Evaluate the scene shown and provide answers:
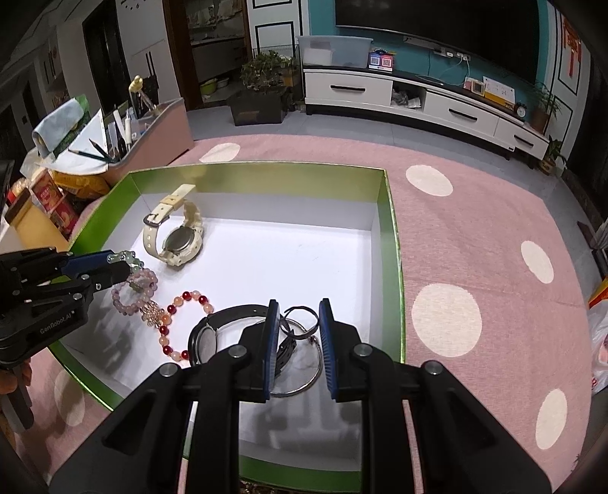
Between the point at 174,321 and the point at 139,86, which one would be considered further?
the point at 139,86

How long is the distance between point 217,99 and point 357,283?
9.188ft

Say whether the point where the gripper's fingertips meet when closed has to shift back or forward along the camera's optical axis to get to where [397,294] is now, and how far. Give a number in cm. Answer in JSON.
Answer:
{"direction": "back", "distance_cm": 2.3}

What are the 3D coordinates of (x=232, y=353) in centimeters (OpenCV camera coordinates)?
(-2.5, 3.9, 7.6)

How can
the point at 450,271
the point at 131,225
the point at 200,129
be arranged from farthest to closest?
the point at 200,129
the point at 131,225
the point at 450,271

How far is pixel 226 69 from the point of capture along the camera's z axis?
8.221ft

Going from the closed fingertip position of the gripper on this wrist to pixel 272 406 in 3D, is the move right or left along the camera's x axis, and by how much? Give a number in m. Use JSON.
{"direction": "left", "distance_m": 0.020}

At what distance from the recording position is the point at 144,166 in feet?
0.992

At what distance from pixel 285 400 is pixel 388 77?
166.8 centimetres

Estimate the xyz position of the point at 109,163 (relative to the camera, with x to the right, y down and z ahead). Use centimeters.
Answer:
(-30.4, -13.2, 26.1)

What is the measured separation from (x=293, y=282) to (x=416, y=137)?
155.6 cm

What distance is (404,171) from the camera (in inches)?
11.58

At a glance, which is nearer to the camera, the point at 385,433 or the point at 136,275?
the point at 385,433

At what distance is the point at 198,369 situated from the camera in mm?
72

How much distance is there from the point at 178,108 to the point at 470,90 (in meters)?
1.953

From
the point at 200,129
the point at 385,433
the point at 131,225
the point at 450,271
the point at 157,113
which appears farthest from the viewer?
the point at 200,129

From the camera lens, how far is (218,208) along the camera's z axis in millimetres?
233

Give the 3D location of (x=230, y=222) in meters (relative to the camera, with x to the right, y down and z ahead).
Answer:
(-0.075, -0.026, 0.242)

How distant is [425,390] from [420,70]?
2.016 m

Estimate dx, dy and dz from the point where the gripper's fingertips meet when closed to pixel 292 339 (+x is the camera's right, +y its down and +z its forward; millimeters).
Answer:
(-7, 22, 10)

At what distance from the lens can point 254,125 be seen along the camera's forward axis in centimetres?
149.3

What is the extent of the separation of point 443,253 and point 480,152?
67.27 inches

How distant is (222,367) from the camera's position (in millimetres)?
68

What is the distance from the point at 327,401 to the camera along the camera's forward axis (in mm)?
132

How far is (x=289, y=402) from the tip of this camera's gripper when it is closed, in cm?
7.0

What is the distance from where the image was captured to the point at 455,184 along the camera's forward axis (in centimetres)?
27.5
